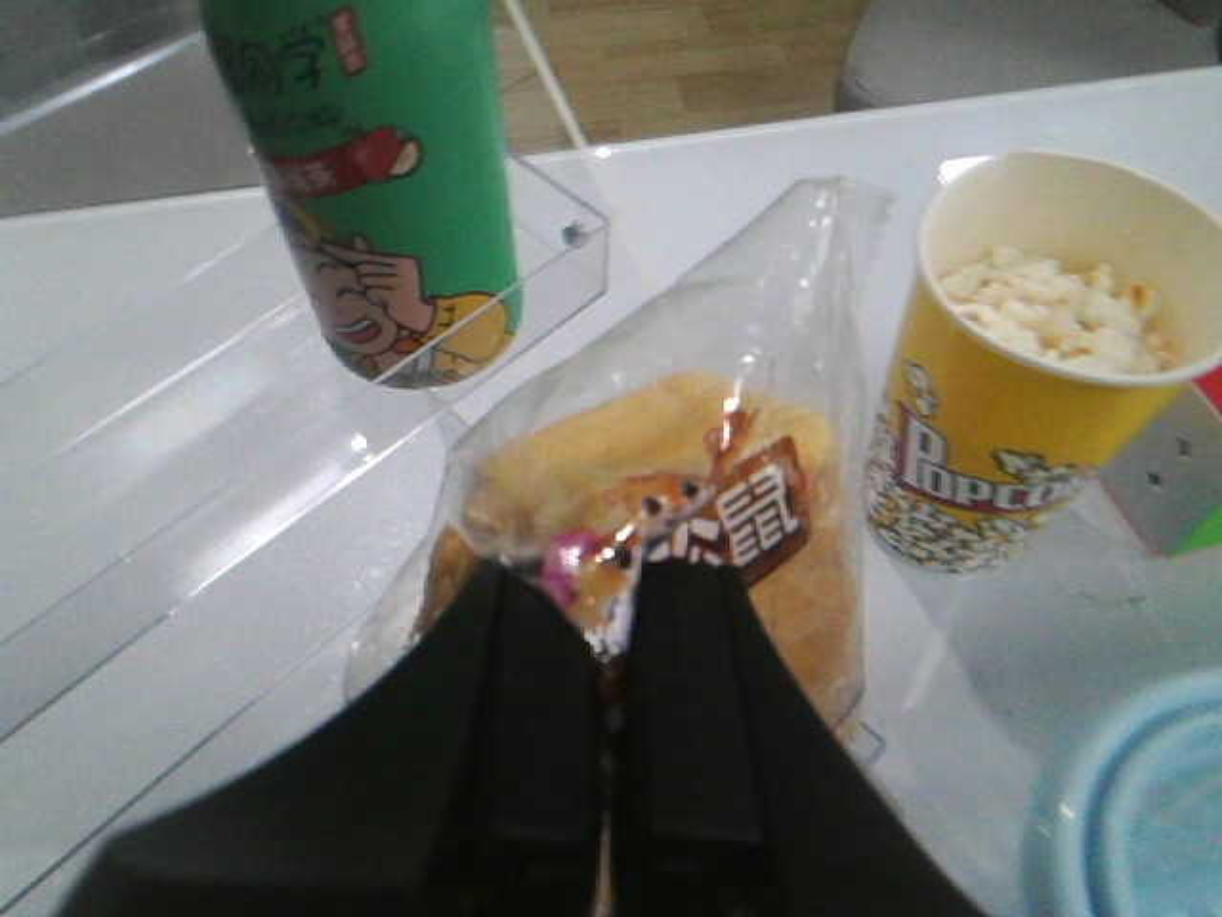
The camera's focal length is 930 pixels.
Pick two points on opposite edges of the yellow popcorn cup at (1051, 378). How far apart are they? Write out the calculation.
Physical size ≈ 18.2 cm
Opposite edges: (1013, 553), (1099, 161)
Apparent size = √((1099 - 1013)² + (553 - 161)²) = 401 px
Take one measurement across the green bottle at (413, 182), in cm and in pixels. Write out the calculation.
Physical size ≈ 5.9 cm
Opposite edges: (271, 198), (504, 172)
Apparent size = √((504 - 271)² + (198 - 172)²) = 234 px
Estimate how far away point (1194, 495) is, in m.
0.43
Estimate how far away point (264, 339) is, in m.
0.56
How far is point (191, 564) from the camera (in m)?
0.47
